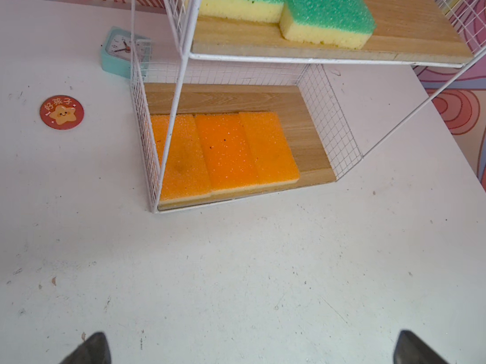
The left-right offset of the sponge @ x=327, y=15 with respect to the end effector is 55 millimeters to the right.
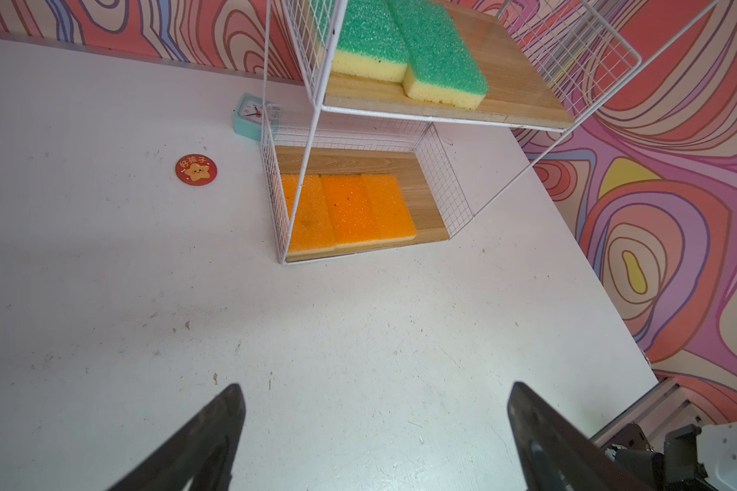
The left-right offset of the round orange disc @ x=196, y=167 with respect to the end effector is 247 millimeters to the left.
